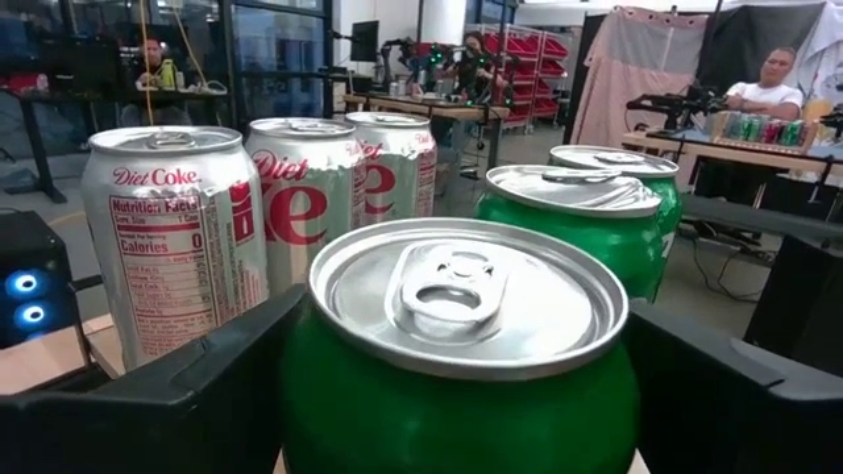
<question>If someone pokes the right side of the green can at (x=589, y=206) from the camera's perspective, does it slide closer or farther with respect to the placed can at (x=397, y=142)?</question>
<answer>closer</answer>
<question>Always grabbing the leftmost remaining item in view, which of the green can at (x=589, y=206) or the placed can at (x=397, y=142) gets picked second?</question>
<answer>the green can</answer>
